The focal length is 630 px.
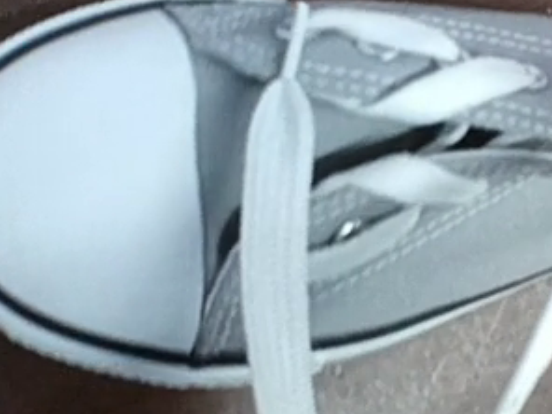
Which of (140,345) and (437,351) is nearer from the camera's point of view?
(140,345)

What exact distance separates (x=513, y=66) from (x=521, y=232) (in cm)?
4.3

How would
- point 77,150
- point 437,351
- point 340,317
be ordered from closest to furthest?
1. point 77,150
2. point 340,317
3. point 437,351

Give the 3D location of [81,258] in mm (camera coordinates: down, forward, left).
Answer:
(9, 114, 37)

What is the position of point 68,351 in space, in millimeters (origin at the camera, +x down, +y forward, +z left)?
(28, 121, 43)

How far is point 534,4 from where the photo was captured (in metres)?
0.192

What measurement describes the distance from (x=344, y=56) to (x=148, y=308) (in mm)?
61

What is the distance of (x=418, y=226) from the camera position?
0.129 meters

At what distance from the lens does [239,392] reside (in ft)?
0.527

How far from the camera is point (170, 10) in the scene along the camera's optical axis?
12.5 centimetres

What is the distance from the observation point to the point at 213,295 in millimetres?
121

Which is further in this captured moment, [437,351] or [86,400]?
[437,351]

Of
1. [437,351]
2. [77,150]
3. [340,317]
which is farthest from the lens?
[437,351]

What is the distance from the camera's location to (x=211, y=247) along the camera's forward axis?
118 millimetres

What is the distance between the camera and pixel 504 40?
0.128 metres

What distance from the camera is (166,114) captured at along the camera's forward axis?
115mm

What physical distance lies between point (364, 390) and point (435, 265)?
0.165 feet

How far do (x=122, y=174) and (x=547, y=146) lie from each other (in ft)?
0.279

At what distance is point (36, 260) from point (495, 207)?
0.317ft

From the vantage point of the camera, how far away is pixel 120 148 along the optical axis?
114mm

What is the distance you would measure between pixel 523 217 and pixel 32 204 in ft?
0.348

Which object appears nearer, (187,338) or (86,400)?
(187,338)

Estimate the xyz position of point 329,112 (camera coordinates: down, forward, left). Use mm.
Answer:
(-17, 115, -10)
